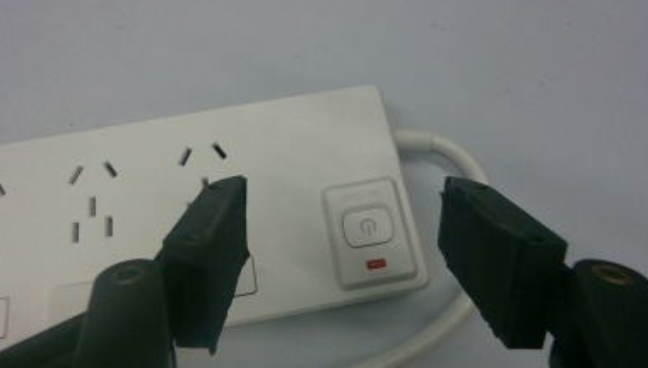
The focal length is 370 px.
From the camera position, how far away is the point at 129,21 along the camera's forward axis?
197 mm

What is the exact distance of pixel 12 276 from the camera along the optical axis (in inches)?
5.18

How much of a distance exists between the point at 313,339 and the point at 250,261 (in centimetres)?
4.4

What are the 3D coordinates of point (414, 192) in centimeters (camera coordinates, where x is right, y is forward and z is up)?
(4.1, 17.0, -0.4)

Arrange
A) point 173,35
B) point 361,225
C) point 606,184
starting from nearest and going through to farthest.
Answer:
point 361,225 → point 606,184 → point 173,35

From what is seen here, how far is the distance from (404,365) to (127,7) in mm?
223

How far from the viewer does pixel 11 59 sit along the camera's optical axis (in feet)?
0.620

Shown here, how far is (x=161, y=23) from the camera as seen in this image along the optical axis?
7.74 inches

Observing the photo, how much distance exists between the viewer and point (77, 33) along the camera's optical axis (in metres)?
0.194

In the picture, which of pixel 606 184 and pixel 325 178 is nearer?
pixel 325 178

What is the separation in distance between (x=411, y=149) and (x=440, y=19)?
0.081m

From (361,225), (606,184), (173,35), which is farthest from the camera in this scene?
(173,35)

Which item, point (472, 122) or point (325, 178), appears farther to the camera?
point (472, 122)

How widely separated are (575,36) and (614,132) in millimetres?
55

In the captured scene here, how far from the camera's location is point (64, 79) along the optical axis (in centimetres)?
18.5

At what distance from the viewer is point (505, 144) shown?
17.8 centimetres

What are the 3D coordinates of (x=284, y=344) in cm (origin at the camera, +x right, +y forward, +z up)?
(-1.6, 14.9, -6.5)

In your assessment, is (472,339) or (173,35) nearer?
(472,339)

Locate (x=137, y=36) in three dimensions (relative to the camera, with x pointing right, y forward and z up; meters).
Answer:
(-0.100, 0.194, 0.079)

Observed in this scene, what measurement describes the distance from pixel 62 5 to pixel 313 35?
142mm

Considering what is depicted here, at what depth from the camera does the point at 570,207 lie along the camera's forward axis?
16.9 centimetres

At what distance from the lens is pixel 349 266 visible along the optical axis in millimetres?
133

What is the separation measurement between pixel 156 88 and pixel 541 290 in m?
0.183
